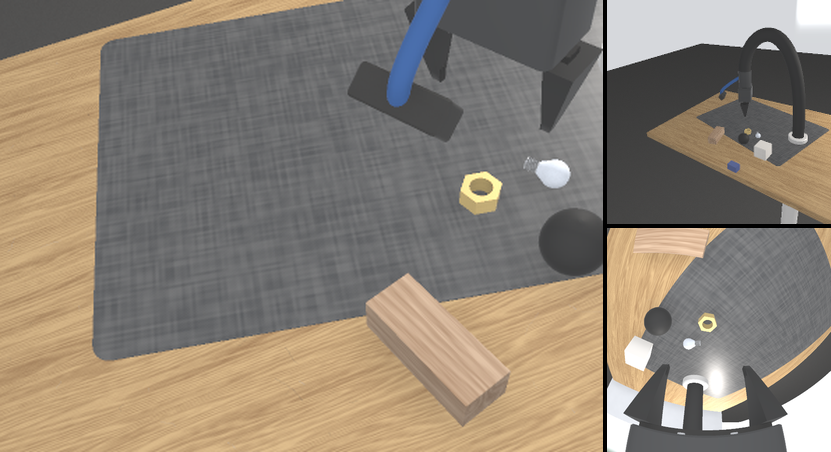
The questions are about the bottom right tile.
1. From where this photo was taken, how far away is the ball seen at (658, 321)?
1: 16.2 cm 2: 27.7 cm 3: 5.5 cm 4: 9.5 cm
1: 16.2 cm
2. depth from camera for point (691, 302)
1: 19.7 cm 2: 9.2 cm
1: 19.7 cm
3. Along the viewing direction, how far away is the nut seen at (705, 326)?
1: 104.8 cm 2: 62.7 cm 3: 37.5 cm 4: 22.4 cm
4: 22.4 cm
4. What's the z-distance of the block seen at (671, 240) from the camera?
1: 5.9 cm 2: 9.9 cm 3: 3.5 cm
2: 9.9 cm
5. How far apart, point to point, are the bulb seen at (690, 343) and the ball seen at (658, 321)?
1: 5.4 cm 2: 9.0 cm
2: 9.0 cm
